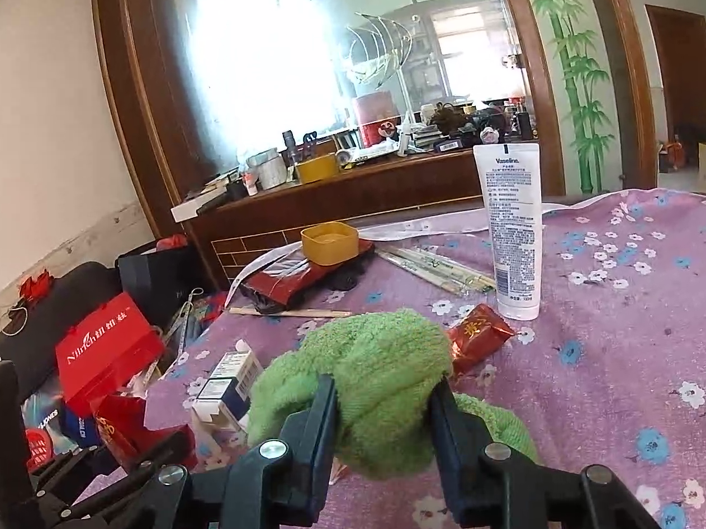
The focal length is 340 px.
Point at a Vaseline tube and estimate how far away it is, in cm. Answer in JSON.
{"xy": [512, 228], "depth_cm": 27.1}
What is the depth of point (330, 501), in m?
0.193
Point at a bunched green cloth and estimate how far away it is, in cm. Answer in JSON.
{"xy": [380, 379], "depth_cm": 10.4}
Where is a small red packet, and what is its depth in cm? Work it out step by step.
Pixel: (479, 337)
Edge pixels: (459, 323), (488, 357)
Apparent size = sqrt((488 - 459)^2 + (357 - 323)^2) = 45 px
Real size ≈ 3.5 cm
Depth = focal length * real size / apparent size = 340 * 3.5 / 45 = 26.4 cm
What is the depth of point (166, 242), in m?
1.089
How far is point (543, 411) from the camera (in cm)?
21.2
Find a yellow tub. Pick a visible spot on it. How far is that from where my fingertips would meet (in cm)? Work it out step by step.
Where the fingertips would meet: pixel (383, 390), depth ≈ 12.9 cm
Yellow tub: pixel (330, 243), depth ≈ 41.8 cm
Ahead = object depth - fingertip depth = 41.8 - 12.9 = 28.9 cm
Right of the fingertips ≈ -6.3 cm
Down from the fingertips ≈ -10.1 cm
Distance = sqrt(ahead^2 + right^2 + down^2) = sqrt(28.9^2 + (-6.3)^2 + (-10.1)^2) = 31.3 cm
